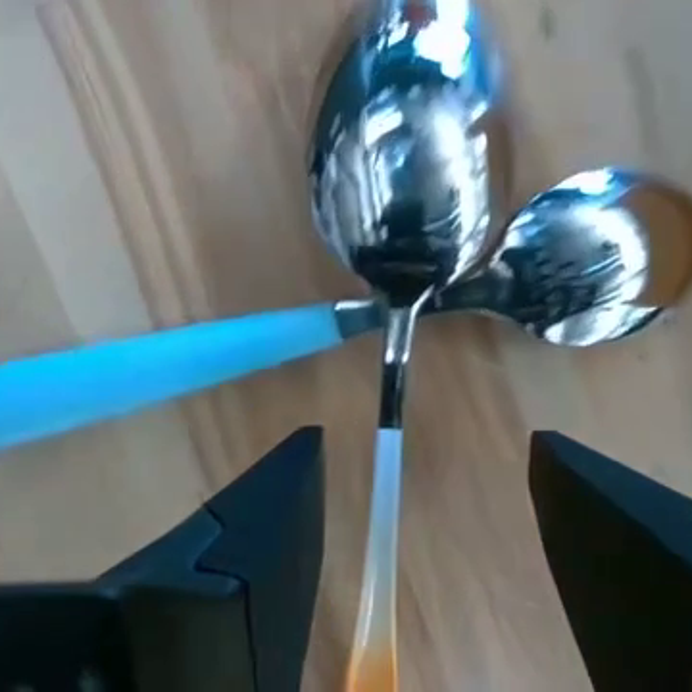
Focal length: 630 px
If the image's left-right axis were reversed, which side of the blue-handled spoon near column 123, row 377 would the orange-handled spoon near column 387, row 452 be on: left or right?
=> left
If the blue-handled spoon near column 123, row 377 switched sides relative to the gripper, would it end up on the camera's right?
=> yes
